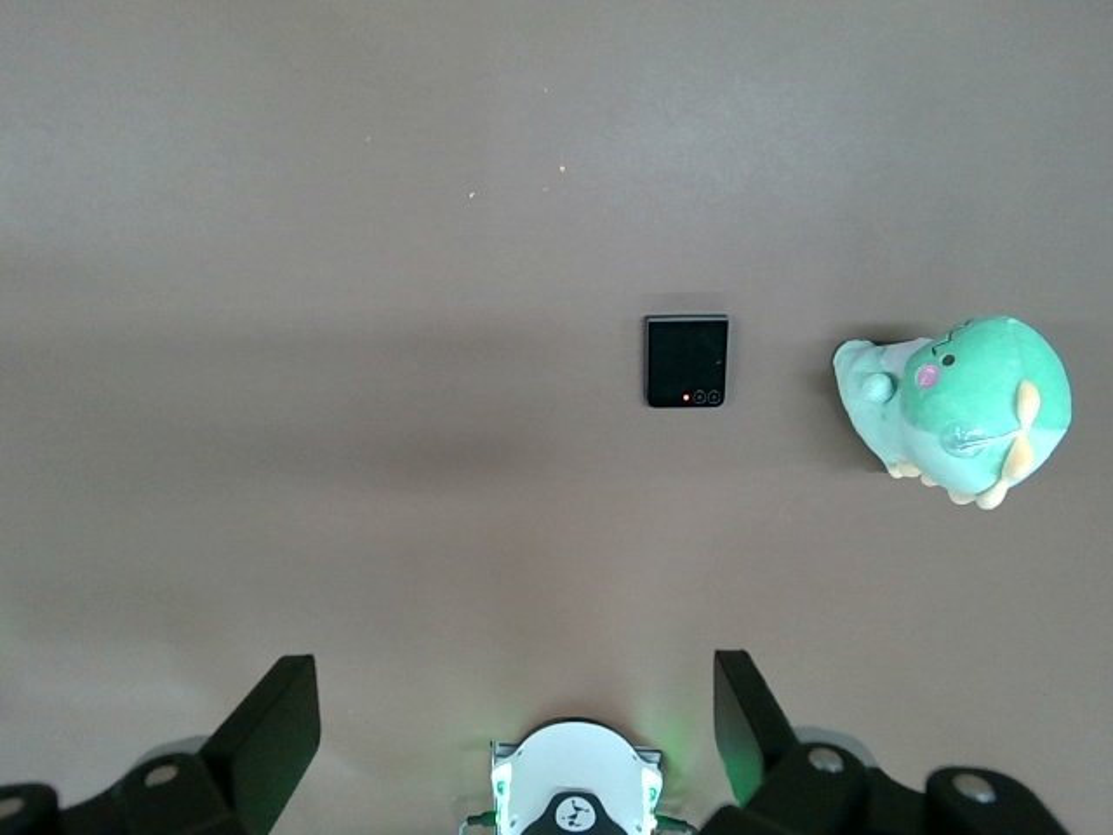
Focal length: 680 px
To fit around the plush toy seen at column 964, row 409, the fingers should spread 159 mm.
